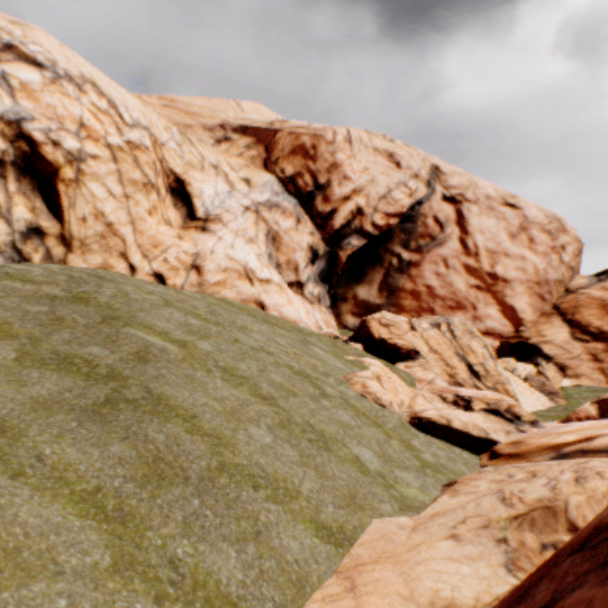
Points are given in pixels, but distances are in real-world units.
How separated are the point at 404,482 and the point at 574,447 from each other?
18.4 ft

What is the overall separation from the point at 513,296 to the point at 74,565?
129 feet

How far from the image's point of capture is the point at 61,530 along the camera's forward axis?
272 inches

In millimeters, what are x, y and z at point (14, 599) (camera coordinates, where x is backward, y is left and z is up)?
(-5442, 3530, -3596)

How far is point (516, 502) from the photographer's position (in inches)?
372

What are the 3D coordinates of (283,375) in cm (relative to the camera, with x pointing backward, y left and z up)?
(-1544, 66, -229)

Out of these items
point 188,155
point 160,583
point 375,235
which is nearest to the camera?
point 160,583

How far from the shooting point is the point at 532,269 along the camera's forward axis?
41.7 meters

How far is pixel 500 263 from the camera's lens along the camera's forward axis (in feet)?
134

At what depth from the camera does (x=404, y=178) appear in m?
39.0

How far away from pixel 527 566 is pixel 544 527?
0.97m

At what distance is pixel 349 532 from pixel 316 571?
1.53 metres

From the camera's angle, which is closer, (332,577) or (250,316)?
(332,577)

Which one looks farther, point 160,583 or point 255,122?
point 255,122

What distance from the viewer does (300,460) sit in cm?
1111

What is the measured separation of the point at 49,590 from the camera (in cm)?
577

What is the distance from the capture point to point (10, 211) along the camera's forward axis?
65.0 feet

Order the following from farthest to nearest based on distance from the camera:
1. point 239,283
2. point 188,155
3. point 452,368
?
point 188,155, point 239,283, point 452,368

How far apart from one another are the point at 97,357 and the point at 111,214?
12.9 m

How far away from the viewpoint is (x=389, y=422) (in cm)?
1587

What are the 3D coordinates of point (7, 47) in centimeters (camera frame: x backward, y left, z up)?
(-2159, 1244, 1054)

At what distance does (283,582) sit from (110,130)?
23.0 meters

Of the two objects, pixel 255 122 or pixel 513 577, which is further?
pixel 255 122
